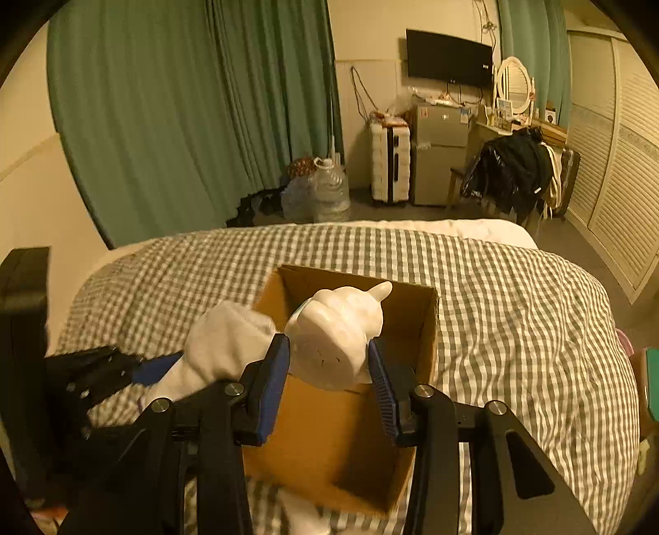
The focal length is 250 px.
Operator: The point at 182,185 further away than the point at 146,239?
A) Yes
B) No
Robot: A)
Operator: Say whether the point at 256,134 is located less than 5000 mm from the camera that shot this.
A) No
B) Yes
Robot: B)
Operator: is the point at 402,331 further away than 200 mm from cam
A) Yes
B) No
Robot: A)
